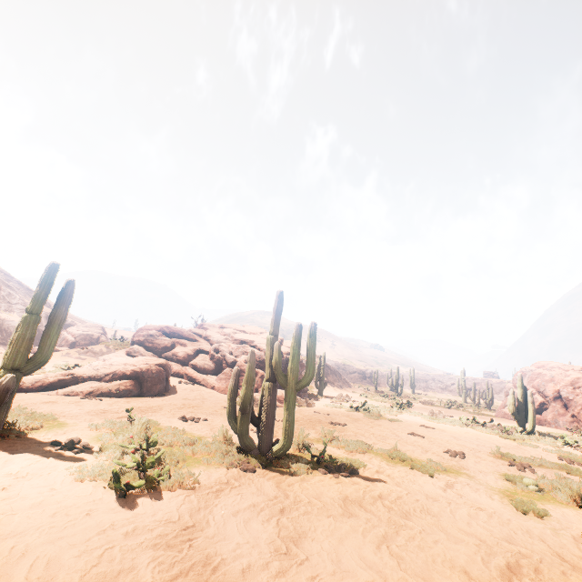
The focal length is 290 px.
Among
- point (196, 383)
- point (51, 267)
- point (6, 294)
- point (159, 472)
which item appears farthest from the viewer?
point (6, 294)

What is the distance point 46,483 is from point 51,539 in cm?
159

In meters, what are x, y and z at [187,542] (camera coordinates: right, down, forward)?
(-1.14, 2.77, 3.21)

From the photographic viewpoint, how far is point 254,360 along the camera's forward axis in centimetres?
635

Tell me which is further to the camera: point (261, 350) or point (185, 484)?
point (261, 350)

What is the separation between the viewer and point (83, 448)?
18.8 feet

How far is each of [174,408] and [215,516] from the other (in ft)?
25.2

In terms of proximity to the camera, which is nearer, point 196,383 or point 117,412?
point 117,412

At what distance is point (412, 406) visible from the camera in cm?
2397

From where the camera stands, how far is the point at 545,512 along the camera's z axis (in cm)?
507

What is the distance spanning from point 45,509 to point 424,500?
5662mm

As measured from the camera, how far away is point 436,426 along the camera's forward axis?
14.2 m

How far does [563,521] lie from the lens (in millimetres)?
4906

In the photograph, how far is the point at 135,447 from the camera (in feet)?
18.4

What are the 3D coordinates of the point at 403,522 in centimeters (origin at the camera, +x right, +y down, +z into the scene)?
(162, 334, 420)

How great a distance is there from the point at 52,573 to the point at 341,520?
3.29m

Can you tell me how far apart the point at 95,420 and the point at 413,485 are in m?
7.84

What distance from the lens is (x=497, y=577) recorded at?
323 centimetres

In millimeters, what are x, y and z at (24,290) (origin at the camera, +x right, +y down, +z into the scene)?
(-48468, -83, 52844)

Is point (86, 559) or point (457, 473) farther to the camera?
point (457, 473)

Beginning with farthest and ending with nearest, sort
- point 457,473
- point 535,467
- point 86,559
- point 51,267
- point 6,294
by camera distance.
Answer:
1. point 6,294
2. point 535,467
3. point 457,473
4. point 51,267
5. point 86,559

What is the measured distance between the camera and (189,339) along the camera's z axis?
1973 cm

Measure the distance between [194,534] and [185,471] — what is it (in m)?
2.00
